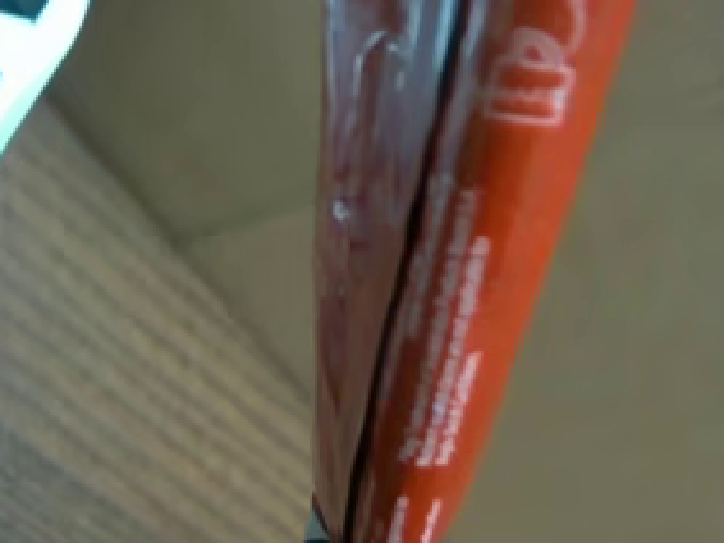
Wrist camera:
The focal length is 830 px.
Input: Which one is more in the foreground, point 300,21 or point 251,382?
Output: point 300,21
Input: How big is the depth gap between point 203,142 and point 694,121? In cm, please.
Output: 5.3 cm
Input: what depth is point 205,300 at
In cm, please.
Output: 26.3 cm
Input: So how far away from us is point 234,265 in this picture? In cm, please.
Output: 26.1 cm
